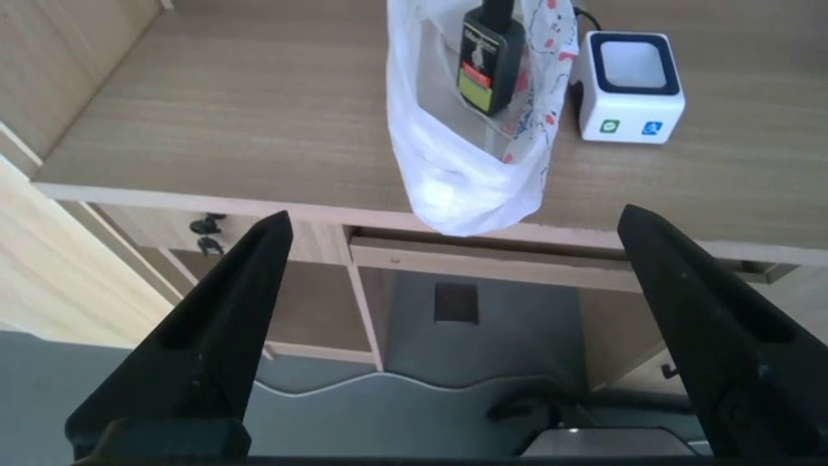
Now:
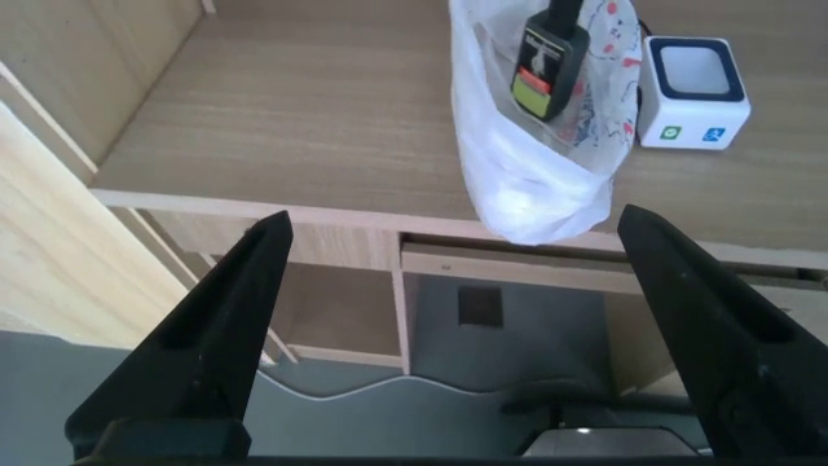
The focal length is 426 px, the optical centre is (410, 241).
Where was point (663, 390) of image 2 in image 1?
[633, 385]
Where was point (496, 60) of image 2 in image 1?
[445, 55]
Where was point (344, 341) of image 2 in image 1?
[316, 337]
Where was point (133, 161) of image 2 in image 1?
[79, 155]
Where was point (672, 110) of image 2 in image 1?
[609, 104]
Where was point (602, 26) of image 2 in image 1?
[543, 21]
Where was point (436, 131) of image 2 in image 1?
[381, 125]
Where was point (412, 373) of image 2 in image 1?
[385, 369]
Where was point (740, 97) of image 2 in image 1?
[676, 91]
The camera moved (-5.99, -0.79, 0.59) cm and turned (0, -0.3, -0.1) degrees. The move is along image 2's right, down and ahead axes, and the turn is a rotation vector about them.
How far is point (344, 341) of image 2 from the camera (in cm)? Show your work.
Match in image 1: (316, 337)
Lens distortion: small
Without the rotation = (316, 337) rotated by (0, 0.3, 0.1) degrees = (318, 337)
Disparity in x = 318 - 344 = -26 px
Pixels from centre = 318 - 410 = -92 px
Depth = (focal length * move right - pixels from centre * move ahead) / disparity = (426 * (-5.99) - (-92) * 0.59) / (-26) = (-2551.74 - (-54.28)) / (-26) = -2497.46 / (-26) = 96.1 cm
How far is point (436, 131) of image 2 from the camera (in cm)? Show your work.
Match in image 1: (381, 125)
Lens distortion: small
Without the rotation = (381, 125) rotated by (0, 0.3, 0.1) degrees = (383, 125)
Disparity in x = 383 - 436 = -53 px
Pixels from centre = 383 - 410 = -27 px
Depth = (focal length * move right - pixels from centre * move ahead) / disparity = (426 * (-5.99) - (-27) * 0.59) / (-53) = (-2551.74 - (-15.93)) / (-53) = -2535.81 / (-53) = 47.8 cm
